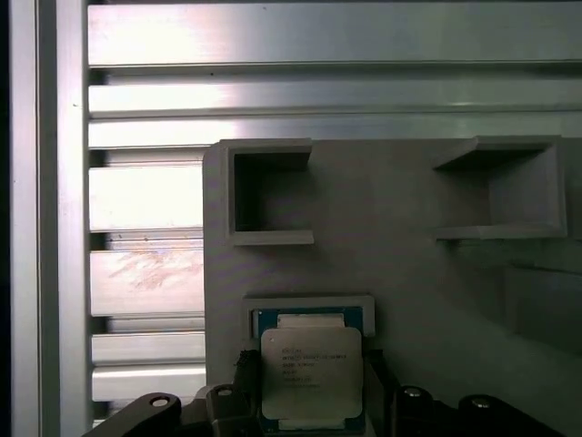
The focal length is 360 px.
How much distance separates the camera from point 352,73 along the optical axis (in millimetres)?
177

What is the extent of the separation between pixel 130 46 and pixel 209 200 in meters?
0.085

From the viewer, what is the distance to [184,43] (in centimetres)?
17.4

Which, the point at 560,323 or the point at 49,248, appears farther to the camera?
the point at 49,248

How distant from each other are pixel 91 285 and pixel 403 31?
0.642 ft

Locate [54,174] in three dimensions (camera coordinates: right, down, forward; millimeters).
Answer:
(-113, -23, 170)

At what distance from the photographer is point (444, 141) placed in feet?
0.556

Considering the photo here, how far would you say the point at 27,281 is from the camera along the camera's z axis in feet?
0.551

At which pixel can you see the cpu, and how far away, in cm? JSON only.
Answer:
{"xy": [311, 369], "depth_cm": 15.0}

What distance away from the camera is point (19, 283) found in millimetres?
168

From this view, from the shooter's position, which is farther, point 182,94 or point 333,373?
point 182,94

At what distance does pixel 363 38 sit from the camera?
0.578 feet

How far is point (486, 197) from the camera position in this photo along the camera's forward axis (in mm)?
169

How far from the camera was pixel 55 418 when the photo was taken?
167mm

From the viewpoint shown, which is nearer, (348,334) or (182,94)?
(348,334)

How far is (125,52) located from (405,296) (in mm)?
177

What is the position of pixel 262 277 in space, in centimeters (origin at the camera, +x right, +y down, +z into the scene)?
(-1.3, 2.5, 16.6)

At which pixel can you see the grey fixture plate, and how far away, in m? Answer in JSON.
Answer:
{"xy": [409, 274], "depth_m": 0.168}

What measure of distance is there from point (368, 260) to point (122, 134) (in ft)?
0.433
